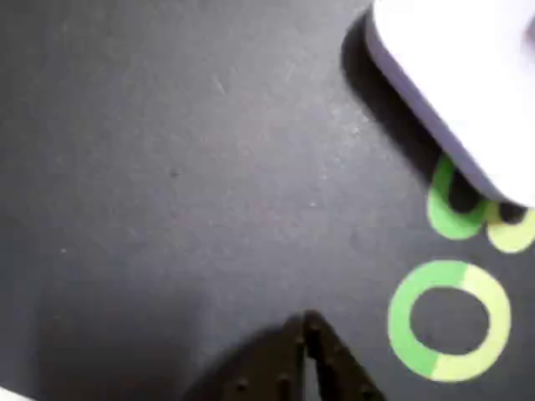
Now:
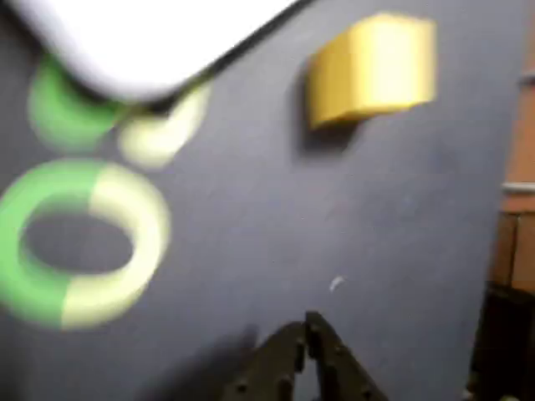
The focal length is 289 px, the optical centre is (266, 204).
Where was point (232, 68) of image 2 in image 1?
out of view
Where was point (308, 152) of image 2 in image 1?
out of view
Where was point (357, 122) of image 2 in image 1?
out of view
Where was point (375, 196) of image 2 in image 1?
out of view
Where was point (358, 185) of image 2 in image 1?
out of view
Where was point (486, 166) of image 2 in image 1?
out of view
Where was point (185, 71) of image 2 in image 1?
out of view
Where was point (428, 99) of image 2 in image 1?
out of view
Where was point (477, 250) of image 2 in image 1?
out of view
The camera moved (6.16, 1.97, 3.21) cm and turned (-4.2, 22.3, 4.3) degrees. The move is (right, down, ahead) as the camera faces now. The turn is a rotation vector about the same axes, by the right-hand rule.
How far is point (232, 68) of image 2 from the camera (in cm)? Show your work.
In image 1: out of view, so can't triangulate
Depth ≈ 8.5 cm
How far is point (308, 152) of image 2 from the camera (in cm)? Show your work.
In image 1: out of view, so can't triangulate
Depth ≈ 10.1 cm
